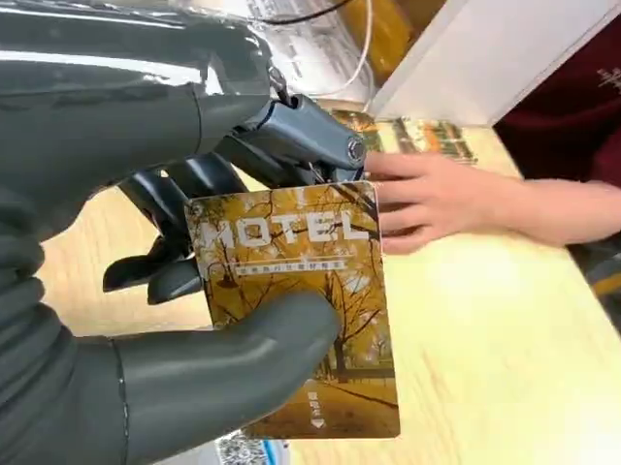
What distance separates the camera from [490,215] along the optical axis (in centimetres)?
37.6

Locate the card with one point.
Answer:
(300, 281)

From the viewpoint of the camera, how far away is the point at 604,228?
1.403ft

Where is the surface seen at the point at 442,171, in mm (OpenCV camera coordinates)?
(111, -51, 344)

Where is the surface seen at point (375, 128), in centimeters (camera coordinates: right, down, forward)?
(6.5, -10.4, 41.3)

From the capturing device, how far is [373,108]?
416 millimetres

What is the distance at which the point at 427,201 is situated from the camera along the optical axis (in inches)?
13.24

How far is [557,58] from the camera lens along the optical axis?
1.396ft

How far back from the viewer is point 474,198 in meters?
0.36

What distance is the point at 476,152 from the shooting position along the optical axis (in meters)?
0.47

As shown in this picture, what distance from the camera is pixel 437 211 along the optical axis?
0.34 metres
